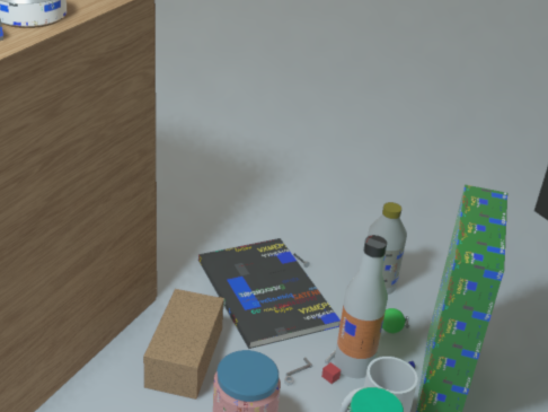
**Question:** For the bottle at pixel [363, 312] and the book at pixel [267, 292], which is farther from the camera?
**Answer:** The book.

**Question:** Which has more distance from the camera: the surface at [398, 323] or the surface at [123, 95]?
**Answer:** The surface at [398, 323].

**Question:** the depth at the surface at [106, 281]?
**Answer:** Approximately 3.7 ft.

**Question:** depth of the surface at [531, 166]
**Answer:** Approximately 5.8 ft.

